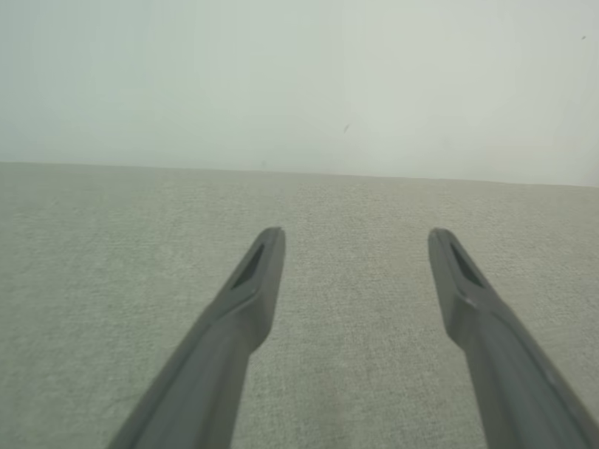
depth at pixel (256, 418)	0.16 m
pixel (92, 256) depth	0.24 m
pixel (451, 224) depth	0.33 m
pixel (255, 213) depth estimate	0.30 m
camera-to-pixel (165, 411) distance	0.06 m
